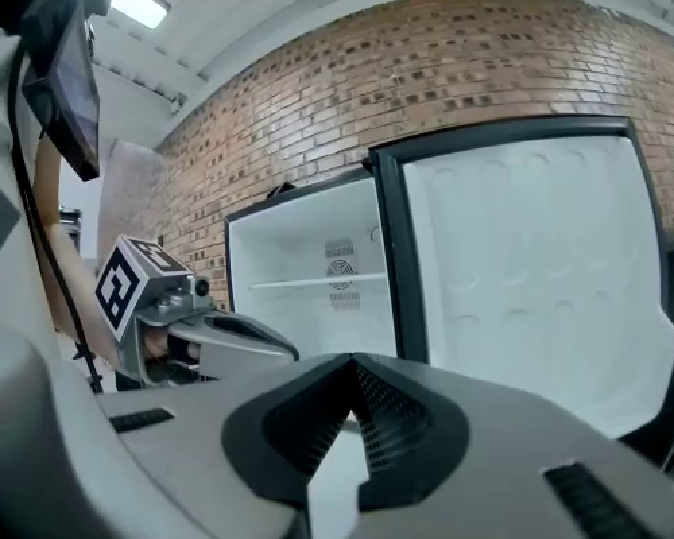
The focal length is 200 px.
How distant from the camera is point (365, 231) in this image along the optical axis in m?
0.525

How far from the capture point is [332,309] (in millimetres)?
586

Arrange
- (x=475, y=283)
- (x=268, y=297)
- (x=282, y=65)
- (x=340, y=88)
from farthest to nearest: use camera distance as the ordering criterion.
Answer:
(x=282, y=65) → (x=340, y=88) → (x=268, y=297) → (x=475, y=283)

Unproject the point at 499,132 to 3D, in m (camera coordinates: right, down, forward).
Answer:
(0.195, -0.162, 0.167)

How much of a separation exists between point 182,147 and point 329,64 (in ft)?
4.188

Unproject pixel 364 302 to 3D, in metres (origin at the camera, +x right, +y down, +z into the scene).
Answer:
(0.073, 0.090, 0.541)

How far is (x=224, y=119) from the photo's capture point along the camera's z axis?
98.7 centimetres

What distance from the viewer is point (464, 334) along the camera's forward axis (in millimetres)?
211

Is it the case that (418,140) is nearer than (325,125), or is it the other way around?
(418,140)

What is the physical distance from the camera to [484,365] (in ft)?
0.657

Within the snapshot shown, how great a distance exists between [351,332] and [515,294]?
1.436 ft

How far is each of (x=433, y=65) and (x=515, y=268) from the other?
0.878 metres

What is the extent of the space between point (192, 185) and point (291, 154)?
843mm

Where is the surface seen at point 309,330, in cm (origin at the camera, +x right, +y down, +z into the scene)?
(-8.6, 19.0, 62.3)

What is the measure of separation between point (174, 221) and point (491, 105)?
6.256 feet

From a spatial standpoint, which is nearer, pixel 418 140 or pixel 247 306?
pixel 418 140

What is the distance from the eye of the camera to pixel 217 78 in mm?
1041

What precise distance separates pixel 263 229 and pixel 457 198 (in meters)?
0.452

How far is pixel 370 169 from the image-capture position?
0.291 metres

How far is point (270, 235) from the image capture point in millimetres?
548

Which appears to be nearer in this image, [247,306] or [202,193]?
[247,306]

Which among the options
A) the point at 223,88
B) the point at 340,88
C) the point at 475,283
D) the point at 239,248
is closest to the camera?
the point at 475,283

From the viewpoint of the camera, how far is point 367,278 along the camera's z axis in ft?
1.175
